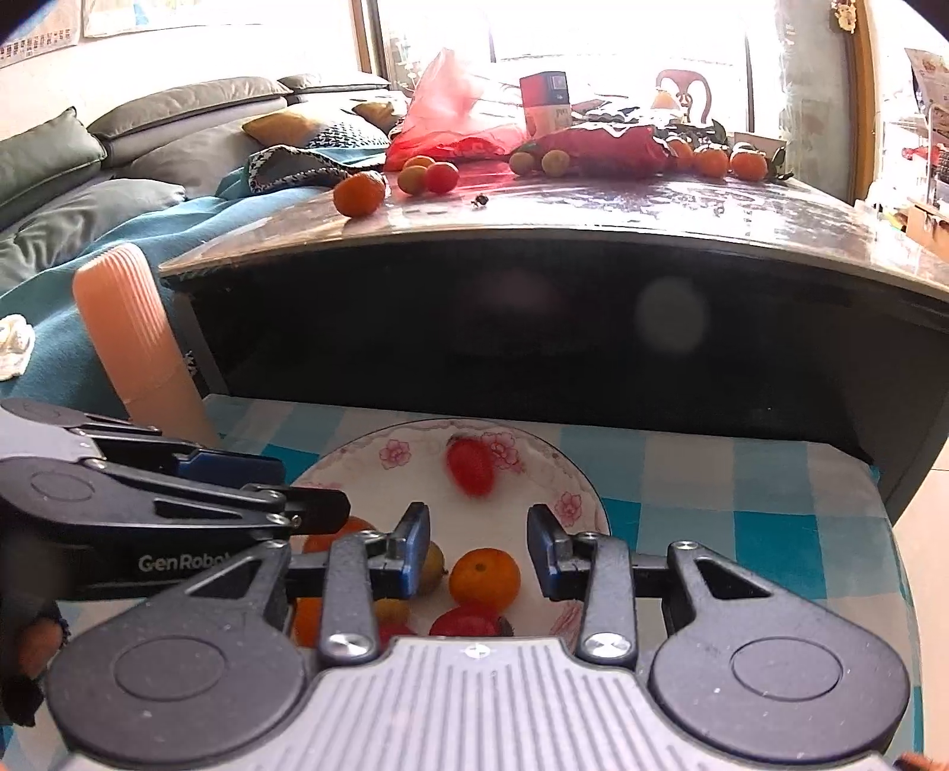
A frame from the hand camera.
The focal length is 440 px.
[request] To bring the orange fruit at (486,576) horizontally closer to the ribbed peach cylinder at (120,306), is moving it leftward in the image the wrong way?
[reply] no
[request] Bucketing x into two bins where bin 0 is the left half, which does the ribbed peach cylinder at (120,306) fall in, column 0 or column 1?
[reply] column 0
